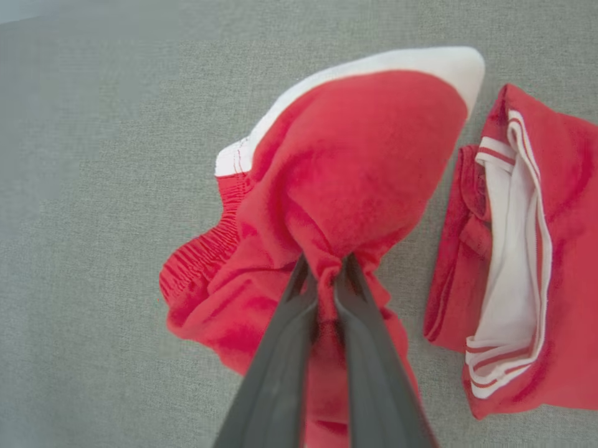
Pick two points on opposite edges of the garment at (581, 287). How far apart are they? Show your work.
True size ≈ 16.4 cm
Endpoints: (580, 407), (583, 120)
Apparent size = √((583 - 580)² + (407 - 120)²) = 287 px
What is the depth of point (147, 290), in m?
0.229
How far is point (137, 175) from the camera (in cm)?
24.0
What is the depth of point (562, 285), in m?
0.160
